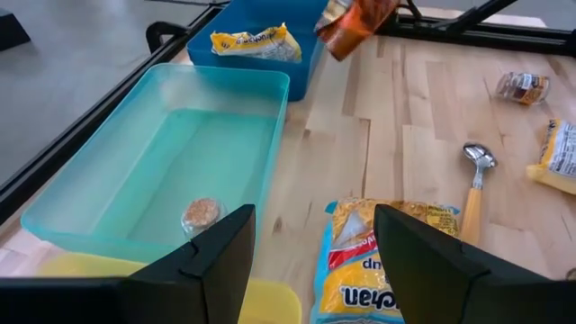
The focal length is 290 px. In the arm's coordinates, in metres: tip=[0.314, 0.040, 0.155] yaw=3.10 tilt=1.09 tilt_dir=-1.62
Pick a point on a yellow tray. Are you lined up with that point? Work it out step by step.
Yellow tray: at (271, 306)
Going straight down, the gripper lands at: (305, 310)
Offset right in the picture ≈ -0.024 m
Offset up in the picture ≈ 0.011 m
Picture right, in the arm's axes = (cos(yaw), sin(yaw)) = (cos(3.10), sin(3.10)) = (-0.999, 0.042)
Picture up, in the arm's axes = (-sin(yaw), cos(yaw)) = (-0.042, -0.999)
Move = offset right * picture right + offset up * picture up = -0.024 * (-0.999, 0.042) + 0.011 * (-0.042, -0.999) = (0.024, -0.012) m
New position = tip + move = (0.314, 0.040) + (0.024, -0.012) = (0.338, 0.028) m
Length of the move = sqrt(0.024^2 + (-0.012)^2) = 0.027 m
Lined up (within 0.02 m)? 0.027 >= 0.02, so no
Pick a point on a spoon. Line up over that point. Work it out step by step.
Spoon: at (477, 152)
Going straight down, the gripper lands at: (305, 310)
Offset right in the picture ≈ 0.223 m
Offset up in the picture ≈ 0.193 m
Picture right, in the arm's axes = (cos(yaw), sin(yaw)) = (cos(3.10), sin(3.10)) = (-0.999, 0.042)
Picture up, in the arm's axes = (-sin(yaw), cos(yaw)) = (-0.042, -0.999)
Move = offset right * picture right + offset up * picture up = 0.223 * (-0.999, 0.042) + 0.193 * (-0.042, -0.999) = (-0.231, -0.183) m
New position = tip + move = (0.314, 0.040) + (-0.231, -0.183) = (0.083, -0.143) m
Length of the move = sqrt((-0.231)^2 + (-0.183)^2) = 0.295 m
Already lined up (within 0.02 m)? 0.295 >= 0.02, so no
